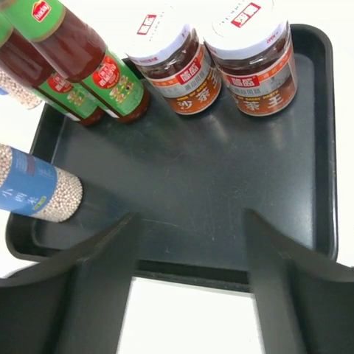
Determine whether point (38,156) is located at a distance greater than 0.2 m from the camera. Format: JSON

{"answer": true}

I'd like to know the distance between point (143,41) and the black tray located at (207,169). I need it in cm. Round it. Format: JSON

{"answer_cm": 12}

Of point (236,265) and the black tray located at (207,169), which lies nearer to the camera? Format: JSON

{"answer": "point (236,265)"}

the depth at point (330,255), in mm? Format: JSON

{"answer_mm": 189}

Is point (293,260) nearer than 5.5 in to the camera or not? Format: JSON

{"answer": true}

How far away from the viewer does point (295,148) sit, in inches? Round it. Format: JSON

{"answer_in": 10}

